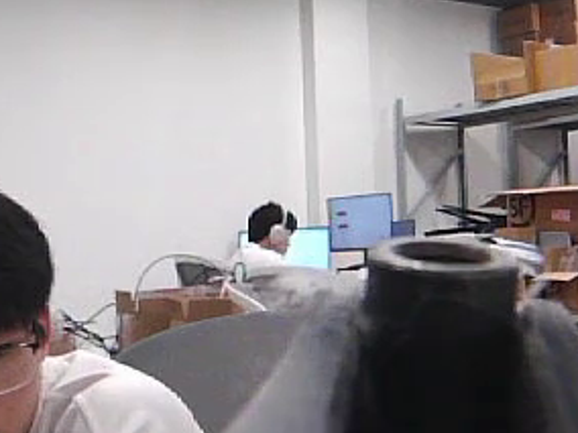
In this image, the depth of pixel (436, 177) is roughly 16.1 ft.
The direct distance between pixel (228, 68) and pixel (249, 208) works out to 2.1 ft.
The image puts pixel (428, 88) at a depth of 16.3 ft.
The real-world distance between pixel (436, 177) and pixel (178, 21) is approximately 4.9 ft.
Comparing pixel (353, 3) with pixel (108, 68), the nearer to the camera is pixel (108, 68).
